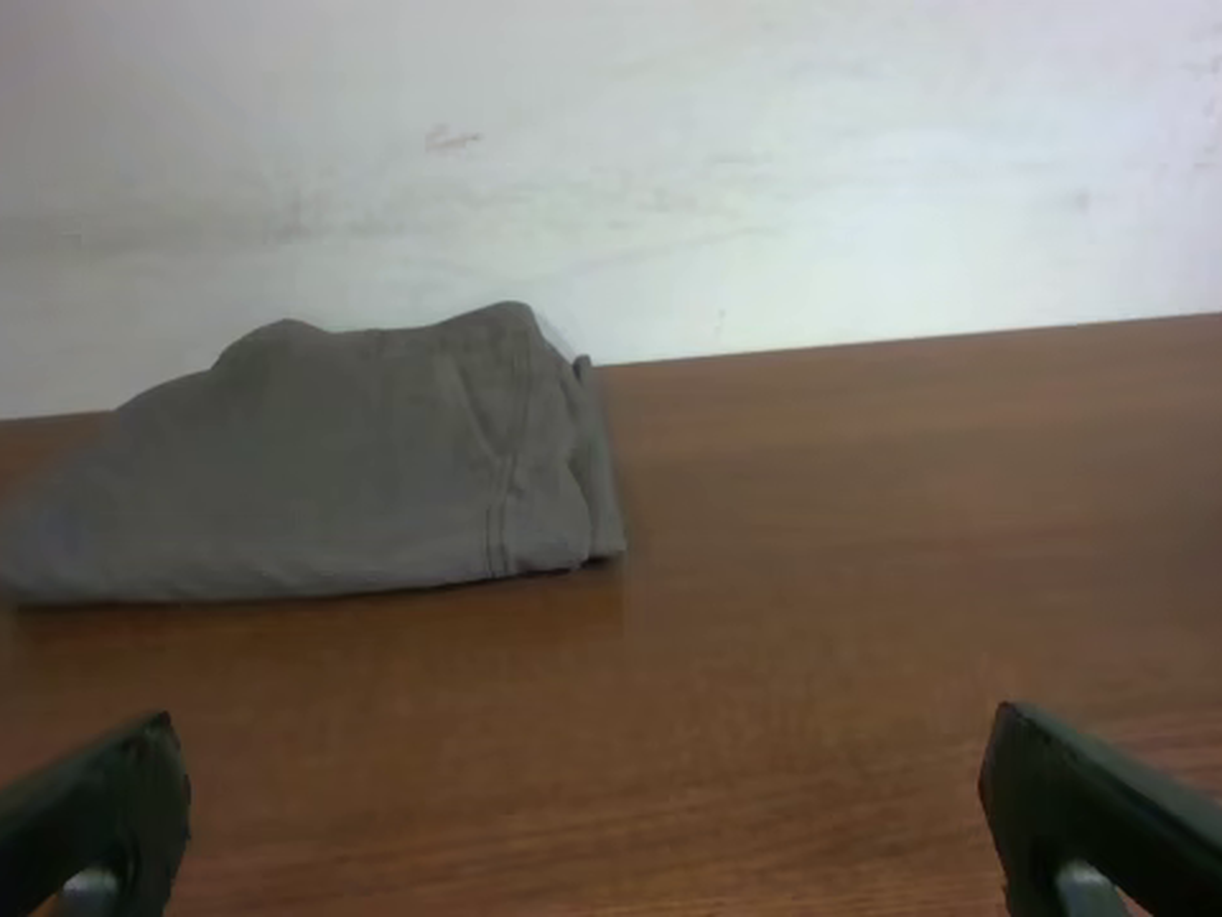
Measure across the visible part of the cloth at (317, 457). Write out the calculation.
Actual size ≈ 31.2 cm
Edge pixels: (36, 480), (604, 434)
Apparent size = √((604 − 36)² + (480 − 434)²) = 570 px
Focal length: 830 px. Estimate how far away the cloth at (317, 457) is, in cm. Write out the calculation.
Distance = focal length × actual size / apparent size = 830 × 31.2 / 570 = 45.4 cm
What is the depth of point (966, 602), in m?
0.379
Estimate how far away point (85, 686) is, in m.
0.362
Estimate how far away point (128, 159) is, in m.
0.543
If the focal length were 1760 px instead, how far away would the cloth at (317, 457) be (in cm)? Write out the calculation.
Distance = focal length × actual size / apparent size = 1760 × 31.2 / 570 = 96.3 cm
